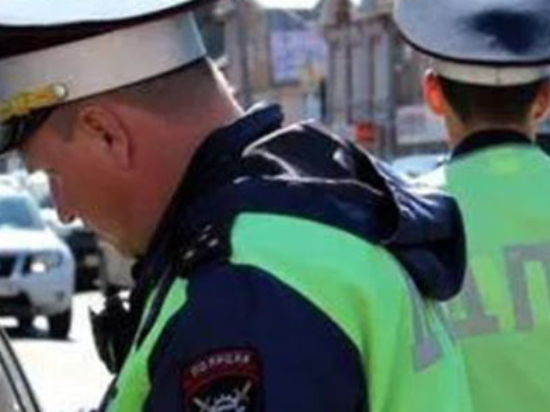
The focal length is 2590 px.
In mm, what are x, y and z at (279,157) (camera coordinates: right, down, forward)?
(6, -54, 2889)

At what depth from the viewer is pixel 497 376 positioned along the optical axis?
4.17 m

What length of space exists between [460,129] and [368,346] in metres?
1.61

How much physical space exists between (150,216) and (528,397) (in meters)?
1.39

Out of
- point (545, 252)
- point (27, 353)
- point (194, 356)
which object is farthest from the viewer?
point (27, 353)

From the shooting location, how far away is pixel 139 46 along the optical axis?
288 centimetres

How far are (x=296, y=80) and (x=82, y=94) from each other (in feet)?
244

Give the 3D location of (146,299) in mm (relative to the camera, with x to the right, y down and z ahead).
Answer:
(-146, 106, 2959)

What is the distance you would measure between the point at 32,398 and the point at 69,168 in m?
1.65

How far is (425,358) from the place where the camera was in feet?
9.47

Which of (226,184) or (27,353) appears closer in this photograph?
(226,184)

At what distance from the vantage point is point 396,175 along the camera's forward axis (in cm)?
314

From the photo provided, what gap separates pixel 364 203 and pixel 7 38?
442 mm

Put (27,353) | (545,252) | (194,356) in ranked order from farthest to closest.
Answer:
(27,353), (545,252), (194,356)

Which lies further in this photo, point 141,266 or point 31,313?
point 31,313

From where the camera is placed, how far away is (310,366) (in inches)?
105

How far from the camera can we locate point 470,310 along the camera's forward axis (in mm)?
4181

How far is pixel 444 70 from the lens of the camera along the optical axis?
431 centimetres

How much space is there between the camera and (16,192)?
93.6ft

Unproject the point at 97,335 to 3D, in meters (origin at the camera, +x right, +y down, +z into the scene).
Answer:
(-0.23, 0.16, 3.29)

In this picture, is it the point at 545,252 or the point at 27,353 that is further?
the point at 27,353

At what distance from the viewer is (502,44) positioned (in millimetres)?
4262

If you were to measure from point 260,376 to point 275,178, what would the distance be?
28cm
